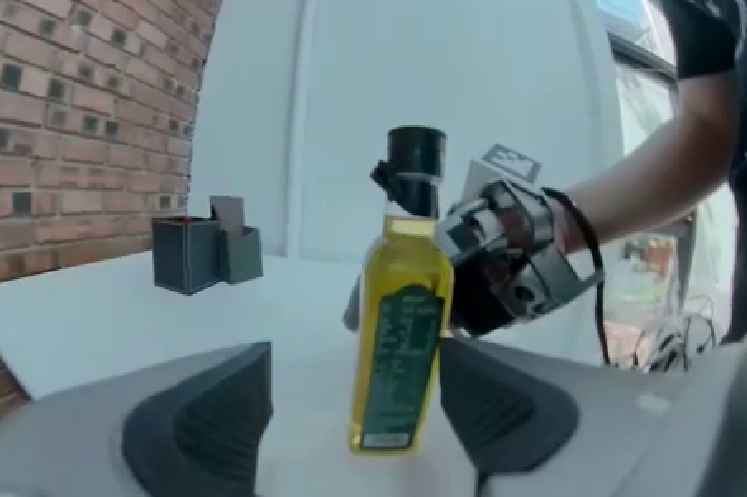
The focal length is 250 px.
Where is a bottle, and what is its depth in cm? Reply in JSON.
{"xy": [407, 278], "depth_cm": 11.5}
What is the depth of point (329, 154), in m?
0.666
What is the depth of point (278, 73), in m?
0.667
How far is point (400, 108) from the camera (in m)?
0.633
